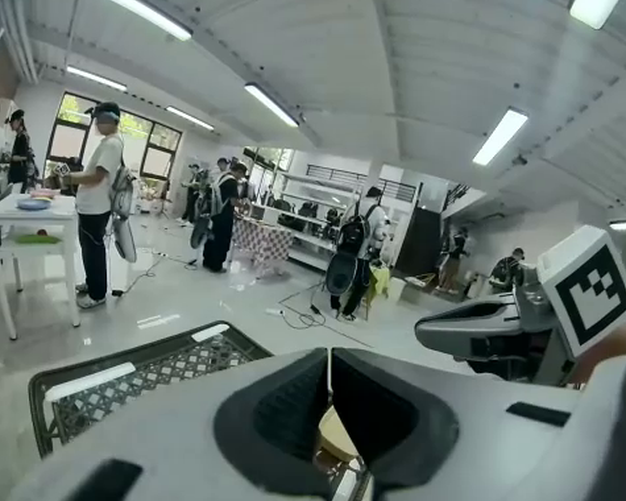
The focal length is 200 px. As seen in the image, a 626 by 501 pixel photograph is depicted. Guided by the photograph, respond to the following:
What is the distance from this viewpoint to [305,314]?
225.0cm

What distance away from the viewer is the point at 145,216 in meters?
4.431

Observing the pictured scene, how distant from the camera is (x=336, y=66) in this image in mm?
1863

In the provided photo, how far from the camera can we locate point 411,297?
370.4cm

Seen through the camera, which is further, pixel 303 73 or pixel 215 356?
pixel 303 73

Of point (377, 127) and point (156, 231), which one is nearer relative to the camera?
point (377, 127)

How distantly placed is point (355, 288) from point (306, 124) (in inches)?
134.26

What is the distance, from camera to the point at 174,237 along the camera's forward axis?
11.556 ft

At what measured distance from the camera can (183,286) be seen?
80.15 inches

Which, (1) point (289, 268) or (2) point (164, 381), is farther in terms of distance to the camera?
(1) point (289, 268)

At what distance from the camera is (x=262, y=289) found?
2595mm

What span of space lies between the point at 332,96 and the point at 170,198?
5169mm

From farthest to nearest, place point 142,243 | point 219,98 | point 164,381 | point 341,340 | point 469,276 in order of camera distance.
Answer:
point 469,276
point 219,98
point 142,243
point 341,340
point 164,381

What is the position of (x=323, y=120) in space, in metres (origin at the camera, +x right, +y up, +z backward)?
(0.173, 2.448, -3.359)

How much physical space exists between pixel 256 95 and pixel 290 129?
194.8cm

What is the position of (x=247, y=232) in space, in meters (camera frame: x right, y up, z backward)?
(-1.008, 0.272, -2.975)

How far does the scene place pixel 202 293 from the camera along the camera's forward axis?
80.52 inches

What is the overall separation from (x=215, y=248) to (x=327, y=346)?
1.925m

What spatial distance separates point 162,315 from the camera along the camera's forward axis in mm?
1464

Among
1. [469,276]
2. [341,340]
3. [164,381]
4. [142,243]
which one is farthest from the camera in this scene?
[469,276]

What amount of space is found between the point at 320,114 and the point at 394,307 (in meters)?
3.490

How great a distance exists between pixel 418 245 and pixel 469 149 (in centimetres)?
434.8

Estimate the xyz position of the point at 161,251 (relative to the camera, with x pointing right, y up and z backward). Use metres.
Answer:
(-2.374, -0.007, -2.733)
